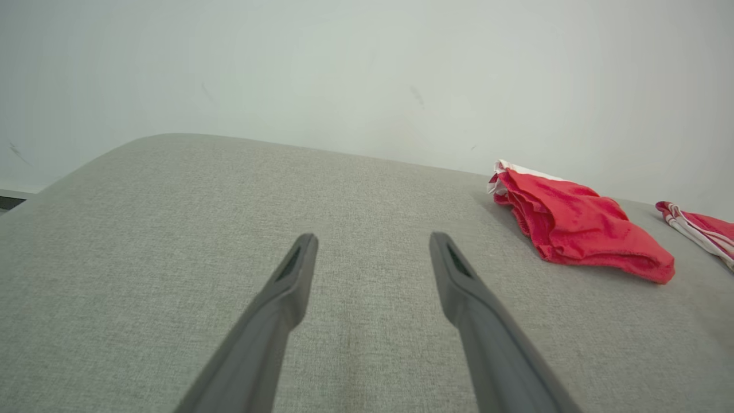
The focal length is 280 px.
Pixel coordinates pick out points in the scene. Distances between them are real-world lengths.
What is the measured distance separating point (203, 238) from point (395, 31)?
484 mm

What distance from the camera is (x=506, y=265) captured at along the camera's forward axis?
0.259 meters

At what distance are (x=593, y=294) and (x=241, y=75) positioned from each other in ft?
2.073

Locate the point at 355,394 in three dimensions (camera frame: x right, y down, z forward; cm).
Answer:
(-0.5, 11.1, 15.6)

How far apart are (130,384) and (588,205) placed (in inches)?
14.97

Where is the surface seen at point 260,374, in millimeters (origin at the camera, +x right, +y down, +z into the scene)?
(-23, 38, 60)

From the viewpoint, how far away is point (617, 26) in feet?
1.706

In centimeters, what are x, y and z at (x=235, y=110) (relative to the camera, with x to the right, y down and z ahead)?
(-26.7, -18.2, 58.1)

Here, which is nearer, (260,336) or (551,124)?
(260,336)

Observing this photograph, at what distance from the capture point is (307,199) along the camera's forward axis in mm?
300

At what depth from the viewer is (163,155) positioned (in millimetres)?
353

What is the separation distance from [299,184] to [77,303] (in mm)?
205

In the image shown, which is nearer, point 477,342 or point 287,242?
point 477,342

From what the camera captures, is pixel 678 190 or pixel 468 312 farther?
pixel 678 190

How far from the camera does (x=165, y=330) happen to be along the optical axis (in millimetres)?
166

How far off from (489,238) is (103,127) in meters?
0.783

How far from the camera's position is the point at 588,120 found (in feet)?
2.027

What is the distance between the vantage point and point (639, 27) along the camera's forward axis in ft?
1.712

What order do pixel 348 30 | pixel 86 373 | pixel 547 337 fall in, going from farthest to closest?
pixel 348 30 > pixel 547 337 > pixel 86 373

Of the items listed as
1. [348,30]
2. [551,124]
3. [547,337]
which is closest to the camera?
[547,337]

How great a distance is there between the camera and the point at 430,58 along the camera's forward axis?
54.2cm

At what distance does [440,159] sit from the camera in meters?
0.655

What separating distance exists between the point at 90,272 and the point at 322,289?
0.538 feet
